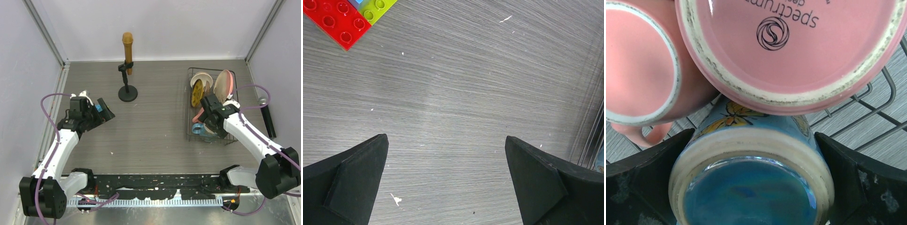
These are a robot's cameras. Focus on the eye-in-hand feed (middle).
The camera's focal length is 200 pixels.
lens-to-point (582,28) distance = 37.6cm
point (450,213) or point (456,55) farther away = point (450,213)
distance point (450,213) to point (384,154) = 22.4cm
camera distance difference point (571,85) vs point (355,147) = 28.7cm
